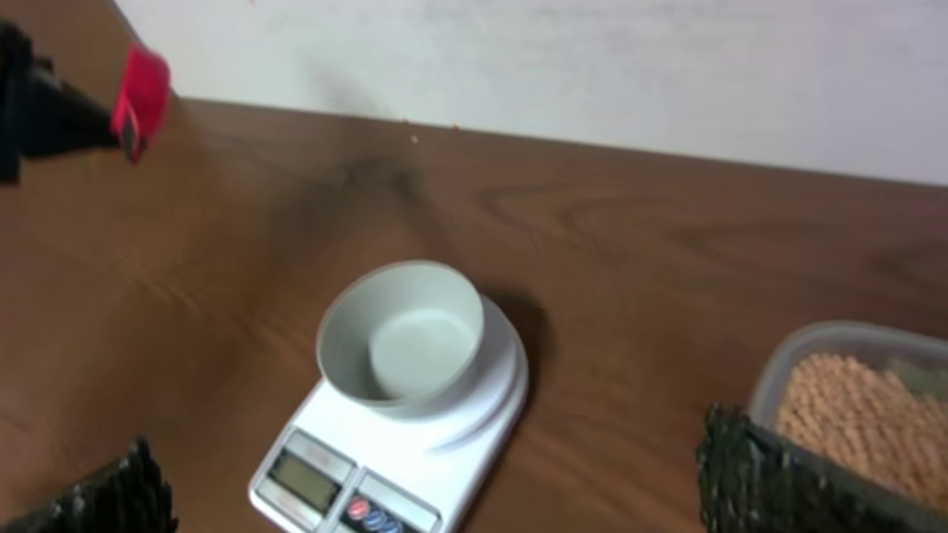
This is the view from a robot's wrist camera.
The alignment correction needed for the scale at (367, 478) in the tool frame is 1.4 in left and 8.0 in down.
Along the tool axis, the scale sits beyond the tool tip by 8.3 in.
